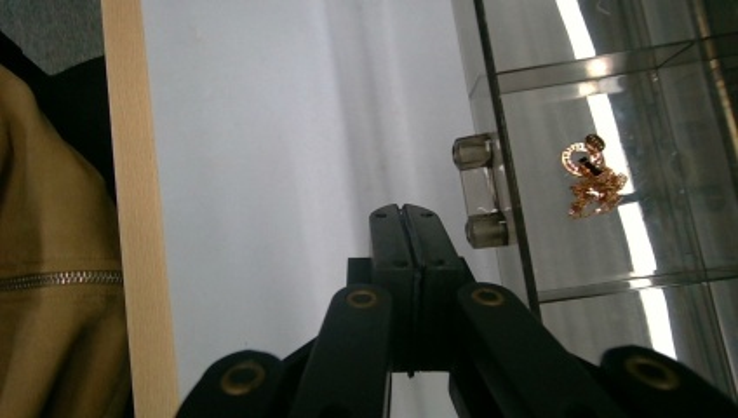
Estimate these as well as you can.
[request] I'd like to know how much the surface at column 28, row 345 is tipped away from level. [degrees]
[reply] 5
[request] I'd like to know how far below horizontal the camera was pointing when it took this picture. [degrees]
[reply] 84
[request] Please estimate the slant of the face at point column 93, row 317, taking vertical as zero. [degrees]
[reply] 48
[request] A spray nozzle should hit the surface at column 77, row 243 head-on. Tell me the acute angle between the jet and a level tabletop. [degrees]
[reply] 62
